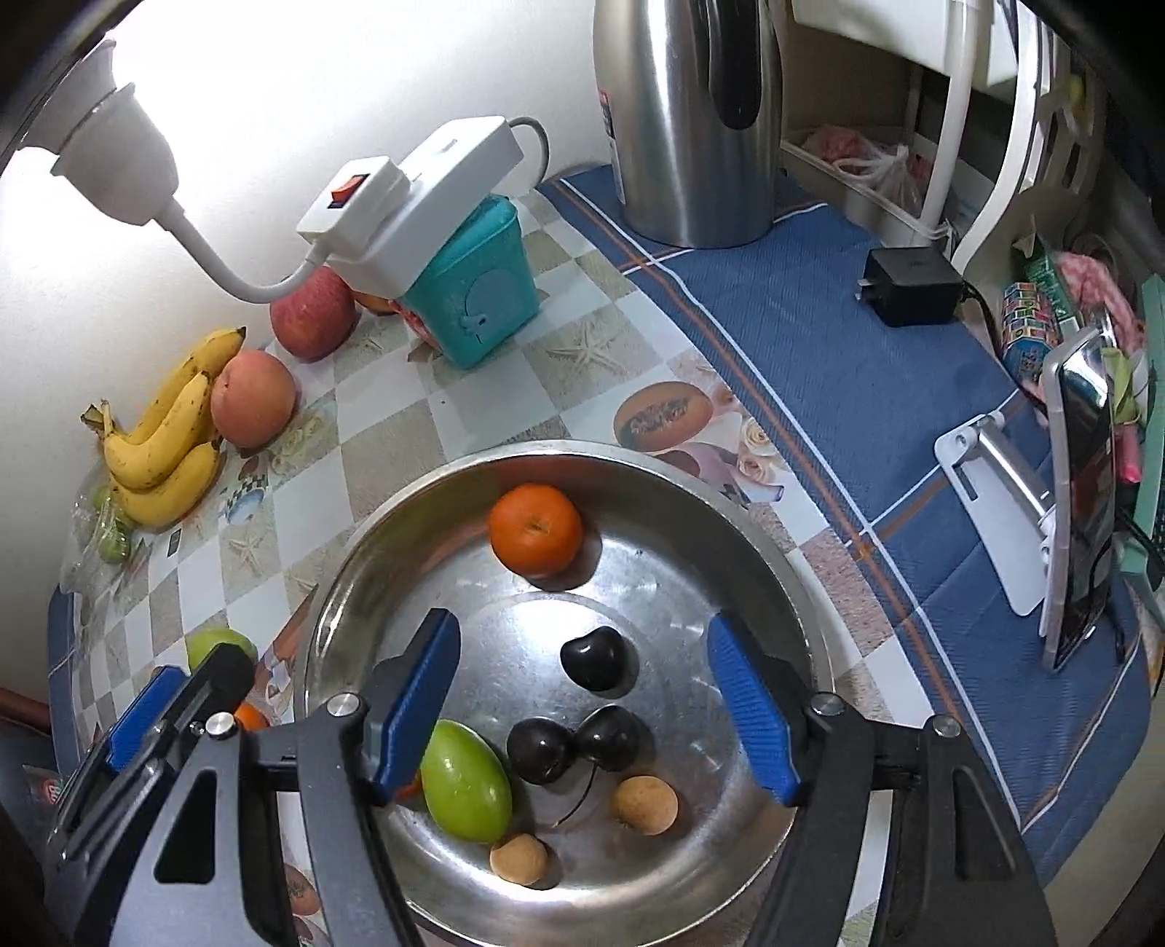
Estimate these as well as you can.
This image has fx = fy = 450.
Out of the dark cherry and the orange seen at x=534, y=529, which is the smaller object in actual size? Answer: dark cherry
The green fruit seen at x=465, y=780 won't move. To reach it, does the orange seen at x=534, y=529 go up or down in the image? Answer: down
